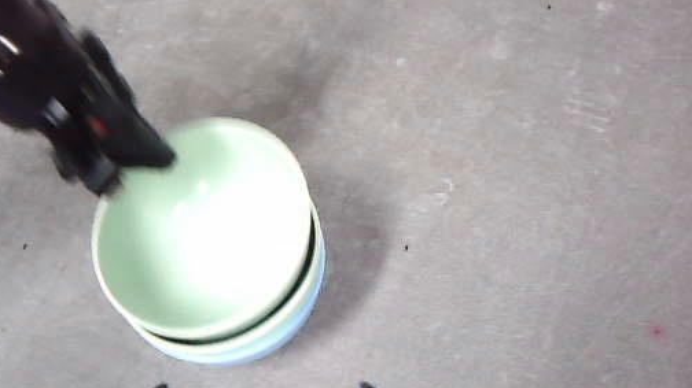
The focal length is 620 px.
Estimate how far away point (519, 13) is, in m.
0.496
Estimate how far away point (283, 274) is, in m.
0.340
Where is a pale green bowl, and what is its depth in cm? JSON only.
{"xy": [201, 241], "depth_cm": 38.7}
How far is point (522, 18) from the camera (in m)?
0.494
